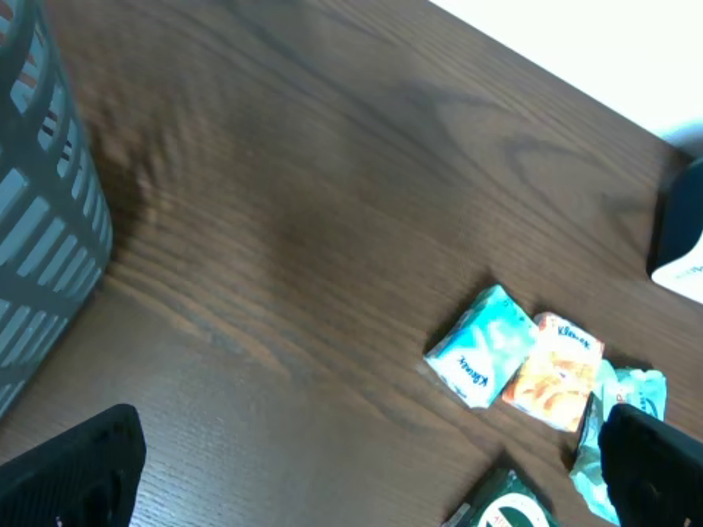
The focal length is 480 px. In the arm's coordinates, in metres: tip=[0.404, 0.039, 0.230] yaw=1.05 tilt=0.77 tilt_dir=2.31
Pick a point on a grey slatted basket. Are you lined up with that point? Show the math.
Grey slatted basket: at (2, 207)
Going straight down, the gripper lands at: (263, 405)
Error right in the image ~ -0.103 m
Error up in the image ~ 0.067 m
Image right, in the arm's axes = (cos(yaw), sin(yaw)) = (cos(1.05), sin(1.05)) = (0.498, 0.867)
Image up, in the arm's axes = (-sin(yaw), cos(yaw)) = (-0.867, 0.498)
Move = error right * image right + error up * image up = -0.103 * (0.498, 0.867) + 0.067 * (-0.867, 0.498) = (-0.109, -0.056) m
Target = tip + move = (0.404, 0.039) + (-0.109, -0.056) = (0.295, -0.017) m
Distance to move = sqrt((-0.109)**2 + (-0.056)**2) = 0.123 m
Lined up (within 0.02 m)? 0.123 >= 0.02, so no
